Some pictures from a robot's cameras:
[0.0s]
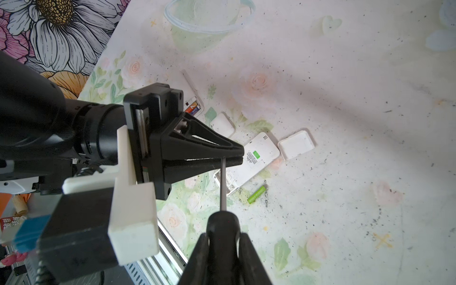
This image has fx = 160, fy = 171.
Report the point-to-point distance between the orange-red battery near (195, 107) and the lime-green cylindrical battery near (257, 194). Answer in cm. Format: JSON {"result_cm": 22.8}
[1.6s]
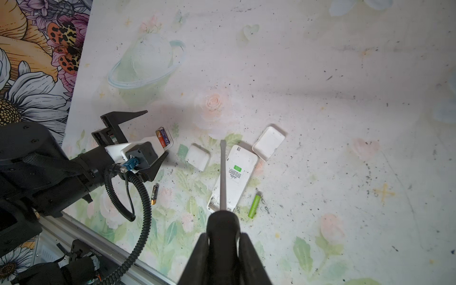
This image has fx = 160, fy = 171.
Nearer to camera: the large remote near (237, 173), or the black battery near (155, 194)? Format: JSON {"result": "large remote"}
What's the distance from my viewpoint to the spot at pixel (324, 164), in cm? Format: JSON {"result_cm": 27.0}
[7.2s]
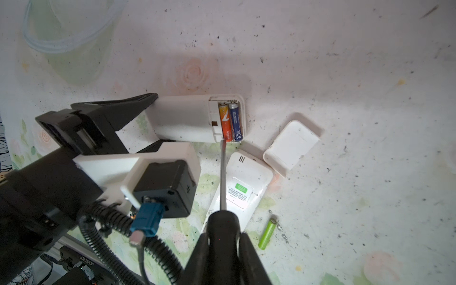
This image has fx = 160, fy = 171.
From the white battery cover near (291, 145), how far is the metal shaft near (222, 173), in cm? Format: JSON {"result_cm": 9.4}
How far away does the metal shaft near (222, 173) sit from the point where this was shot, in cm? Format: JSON {"result_cm": 13.6}
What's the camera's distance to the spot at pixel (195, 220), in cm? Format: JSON {"result_cm": 25.5}
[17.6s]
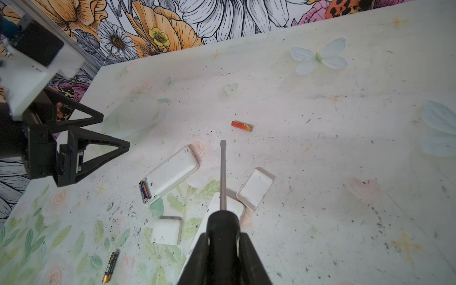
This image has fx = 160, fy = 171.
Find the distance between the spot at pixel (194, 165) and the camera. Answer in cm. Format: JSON {"result_cm": 31.0}
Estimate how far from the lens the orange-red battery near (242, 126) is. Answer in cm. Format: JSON {"result_cm": 31.0}
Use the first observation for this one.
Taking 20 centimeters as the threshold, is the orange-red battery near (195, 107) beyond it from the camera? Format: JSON {"result": true}
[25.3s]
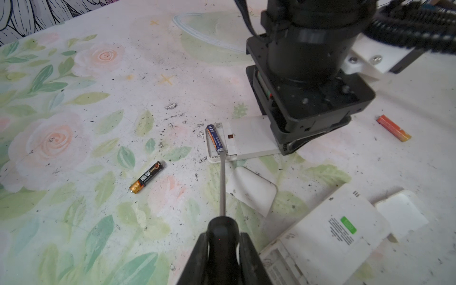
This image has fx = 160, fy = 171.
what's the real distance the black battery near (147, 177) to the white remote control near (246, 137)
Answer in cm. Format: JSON {"result_cm": 12.8}
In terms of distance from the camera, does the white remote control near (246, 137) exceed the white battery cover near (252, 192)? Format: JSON {"result": true}
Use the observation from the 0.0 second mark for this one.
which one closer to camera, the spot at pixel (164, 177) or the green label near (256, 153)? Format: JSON {"result": "spot at pixel (164, 177)"}
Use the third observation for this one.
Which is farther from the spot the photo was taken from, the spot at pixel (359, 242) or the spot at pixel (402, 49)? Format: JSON {"result": "spot at pixel (359, 242)"}
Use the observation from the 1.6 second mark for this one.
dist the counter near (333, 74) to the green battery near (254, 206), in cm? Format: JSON {"result_cm": 25.8}
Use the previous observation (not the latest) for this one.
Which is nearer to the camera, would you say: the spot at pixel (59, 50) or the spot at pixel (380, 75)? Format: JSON {"result": "spot at pixel (59, 50)"}
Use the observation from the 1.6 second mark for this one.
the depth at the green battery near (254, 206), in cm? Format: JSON {"result_cm": 29.5}
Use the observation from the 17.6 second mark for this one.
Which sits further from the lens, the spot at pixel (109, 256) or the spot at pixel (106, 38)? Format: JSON {"result": "spot at pixel (106, 38)"}
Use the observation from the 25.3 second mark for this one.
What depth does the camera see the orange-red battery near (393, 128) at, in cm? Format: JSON {"result_cm": 22.2}
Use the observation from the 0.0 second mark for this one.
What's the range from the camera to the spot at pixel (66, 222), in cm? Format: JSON {"result_cm": 7.0}
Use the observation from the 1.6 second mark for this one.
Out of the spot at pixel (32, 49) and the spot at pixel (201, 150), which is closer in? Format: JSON {"result": "spot at pixel (201, 150)"}
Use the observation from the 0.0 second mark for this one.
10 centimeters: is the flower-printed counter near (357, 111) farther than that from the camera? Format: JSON {"result": true}
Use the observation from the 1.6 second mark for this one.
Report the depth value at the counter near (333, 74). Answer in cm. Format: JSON {"result_cm": 27.6}
